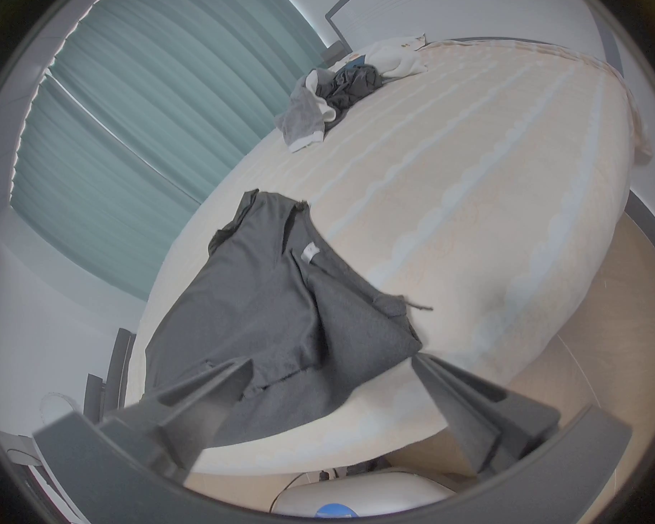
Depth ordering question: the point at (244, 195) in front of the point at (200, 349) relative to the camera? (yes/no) No
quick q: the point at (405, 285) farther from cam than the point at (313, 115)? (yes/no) No
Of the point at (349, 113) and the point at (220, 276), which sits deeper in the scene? The point at (349, 113)
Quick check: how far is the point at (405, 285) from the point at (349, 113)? 17.8in
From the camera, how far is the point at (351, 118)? 13.5in
